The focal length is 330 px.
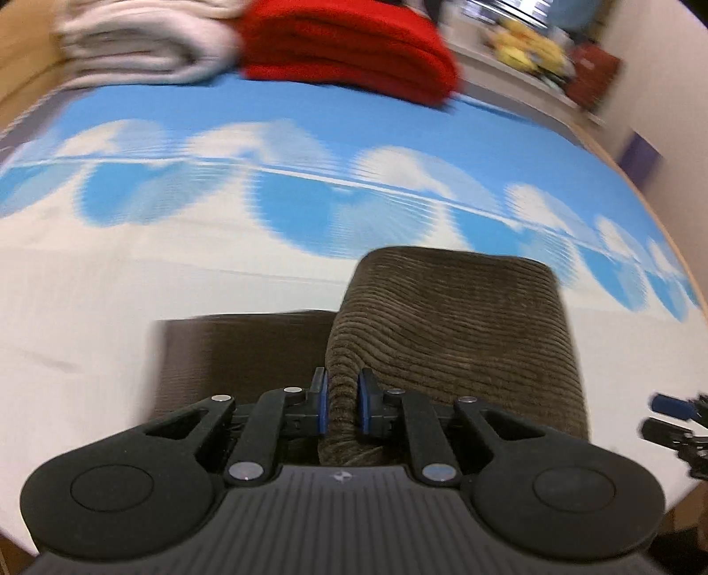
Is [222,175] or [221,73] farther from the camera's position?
[221,73]

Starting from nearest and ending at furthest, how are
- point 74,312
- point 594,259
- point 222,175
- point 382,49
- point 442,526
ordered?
point 442,526, point 74,312, point 222,175, point 594,259, point 382,49

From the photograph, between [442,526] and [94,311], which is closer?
[442,526]

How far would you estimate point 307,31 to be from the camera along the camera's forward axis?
57.3cm

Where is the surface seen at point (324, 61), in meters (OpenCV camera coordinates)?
(-0.051, -0.580, 0.666)

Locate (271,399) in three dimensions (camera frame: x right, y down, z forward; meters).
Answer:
(-0.022, 0.032, 0.095)

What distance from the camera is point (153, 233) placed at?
34.6 centimetres

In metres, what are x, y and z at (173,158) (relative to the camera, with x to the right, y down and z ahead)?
(-0.272, -0.216, 0.438)

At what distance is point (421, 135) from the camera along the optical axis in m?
0.64

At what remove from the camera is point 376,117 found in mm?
650

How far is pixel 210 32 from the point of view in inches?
21.38

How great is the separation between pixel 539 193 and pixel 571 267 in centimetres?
22.8

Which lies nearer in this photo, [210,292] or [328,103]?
[210,292]

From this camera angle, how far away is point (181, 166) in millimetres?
428

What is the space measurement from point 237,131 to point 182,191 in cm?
19.2

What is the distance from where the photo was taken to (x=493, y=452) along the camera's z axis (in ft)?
0.21

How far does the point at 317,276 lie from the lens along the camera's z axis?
0.36 meters

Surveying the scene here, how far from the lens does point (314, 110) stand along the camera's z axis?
2.009 feet

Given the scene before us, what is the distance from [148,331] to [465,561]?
0.32 metres

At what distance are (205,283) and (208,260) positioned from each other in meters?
0.03

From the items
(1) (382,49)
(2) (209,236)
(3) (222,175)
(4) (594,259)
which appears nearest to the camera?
(2) (209,236)

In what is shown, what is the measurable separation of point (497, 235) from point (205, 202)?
0.44 meters

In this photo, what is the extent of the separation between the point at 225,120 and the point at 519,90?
128.7 cm
